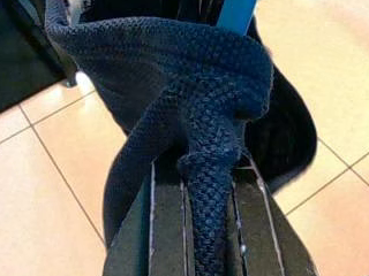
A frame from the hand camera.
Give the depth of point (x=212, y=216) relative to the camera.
8 centimetres.
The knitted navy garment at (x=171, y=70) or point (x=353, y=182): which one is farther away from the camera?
Point (x=353, y=182).
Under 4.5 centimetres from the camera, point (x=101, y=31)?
No.
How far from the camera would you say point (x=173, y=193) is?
8 centimetres.
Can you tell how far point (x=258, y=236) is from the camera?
8 centimetres.
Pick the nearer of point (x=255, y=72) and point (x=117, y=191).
Point (x=255, y=72).
